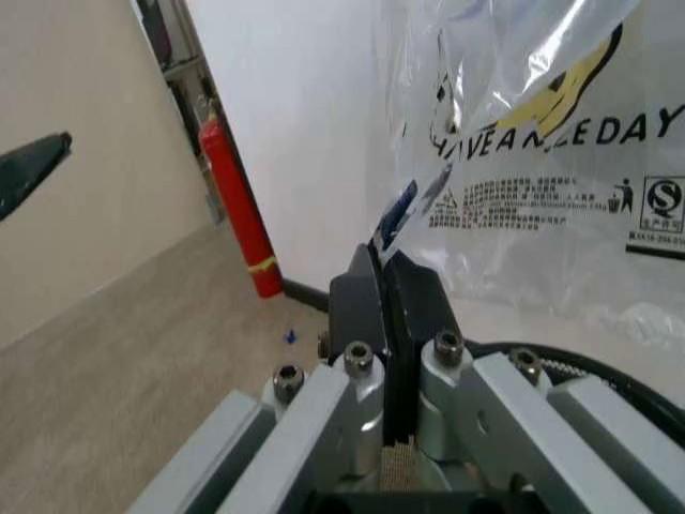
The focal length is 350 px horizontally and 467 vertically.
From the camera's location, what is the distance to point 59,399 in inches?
43.83

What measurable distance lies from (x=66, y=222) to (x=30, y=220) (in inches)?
5.26

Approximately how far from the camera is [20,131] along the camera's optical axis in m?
1.549

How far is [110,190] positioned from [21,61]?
0.504 metres

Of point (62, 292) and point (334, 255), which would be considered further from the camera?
point (62, 292)

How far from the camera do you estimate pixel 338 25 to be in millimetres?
551

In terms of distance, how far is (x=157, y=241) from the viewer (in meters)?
1.888

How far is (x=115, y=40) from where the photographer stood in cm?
165.0

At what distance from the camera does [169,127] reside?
6.009ft

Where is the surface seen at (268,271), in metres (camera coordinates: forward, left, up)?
(1.106, 0.217, -0.027)

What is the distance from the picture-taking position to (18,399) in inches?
47.47

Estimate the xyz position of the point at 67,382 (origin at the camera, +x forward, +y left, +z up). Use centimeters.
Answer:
(117.5, 91.0, -31.2)

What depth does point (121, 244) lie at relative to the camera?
5.926 ft

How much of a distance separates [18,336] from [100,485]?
1327 millimetres

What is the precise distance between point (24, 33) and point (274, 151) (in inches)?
57.99

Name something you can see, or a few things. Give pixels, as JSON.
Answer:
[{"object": "garbage bag", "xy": [557, 138]}]

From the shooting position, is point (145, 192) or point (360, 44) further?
point (145, 192)

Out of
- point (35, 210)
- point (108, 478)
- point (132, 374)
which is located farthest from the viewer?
point (35, 210)
